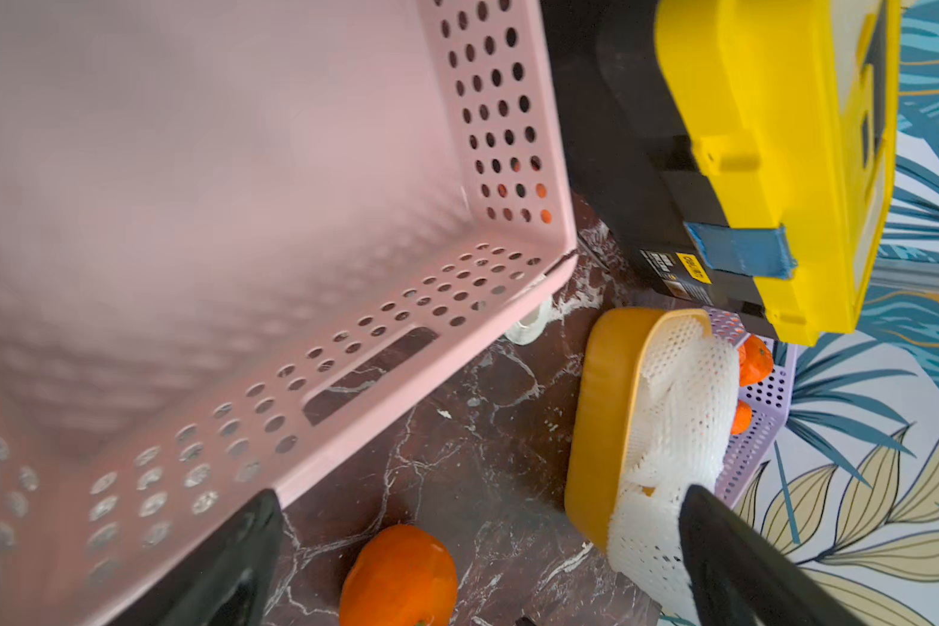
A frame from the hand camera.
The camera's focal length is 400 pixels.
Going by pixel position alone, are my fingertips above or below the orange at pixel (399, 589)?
The fingertips appear above the orange at pixel (399, 589) in the shot.
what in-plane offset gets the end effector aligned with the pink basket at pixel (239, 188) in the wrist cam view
It needs 11.4 cm left and 3.6 cm up.
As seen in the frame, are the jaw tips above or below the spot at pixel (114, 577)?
The jaw tips appear above the spot at pixel (114, 577) in the frame.
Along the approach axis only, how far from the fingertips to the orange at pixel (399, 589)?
7.4 cm.
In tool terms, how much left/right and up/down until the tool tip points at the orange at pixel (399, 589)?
Just 4.8 cm left and 17.8 cm down.
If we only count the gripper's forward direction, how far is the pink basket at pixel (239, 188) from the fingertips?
The pink basket at pixel (239, 188): 12.6 cm.
